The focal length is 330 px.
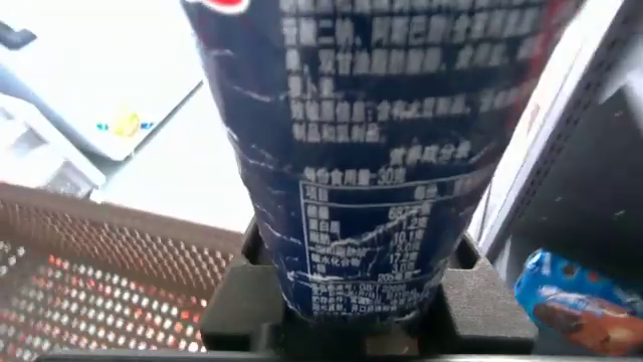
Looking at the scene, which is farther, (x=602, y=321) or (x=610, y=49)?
(x=602, y=321)

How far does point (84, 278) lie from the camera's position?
30.2 centimetres

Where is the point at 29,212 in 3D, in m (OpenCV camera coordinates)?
(-0.252, 0.022, 0.280)

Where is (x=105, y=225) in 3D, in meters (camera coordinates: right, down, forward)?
(-0.167, 0.030, 0.252)

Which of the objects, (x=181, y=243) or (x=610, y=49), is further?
(x=610, y=49)

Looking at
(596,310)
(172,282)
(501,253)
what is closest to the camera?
(172,282)

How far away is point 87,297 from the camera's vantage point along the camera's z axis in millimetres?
291

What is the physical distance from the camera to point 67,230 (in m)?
0.278

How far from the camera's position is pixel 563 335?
45.4cm

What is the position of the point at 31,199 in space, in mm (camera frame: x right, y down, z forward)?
(-245, 11, 274)

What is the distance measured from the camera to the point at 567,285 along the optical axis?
42.3 cm

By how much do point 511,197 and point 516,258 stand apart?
0.101 meters

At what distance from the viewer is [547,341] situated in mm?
463

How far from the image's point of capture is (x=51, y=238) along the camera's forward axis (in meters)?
0.297

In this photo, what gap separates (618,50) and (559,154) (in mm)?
139

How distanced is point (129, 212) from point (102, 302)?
10.0 centimetres

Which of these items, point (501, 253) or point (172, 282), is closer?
point (172, 282)

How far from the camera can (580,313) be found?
42.0 cm

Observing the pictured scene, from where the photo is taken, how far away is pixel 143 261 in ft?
0.887

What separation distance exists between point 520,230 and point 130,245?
579 millimetres

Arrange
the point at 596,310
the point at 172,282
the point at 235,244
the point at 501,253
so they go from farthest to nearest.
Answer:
the point at 501,253, the point at 596,310, the point at 172,282, the point at 235,244

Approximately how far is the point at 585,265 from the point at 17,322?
63.8 centimetres

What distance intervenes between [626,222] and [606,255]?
6.2cm
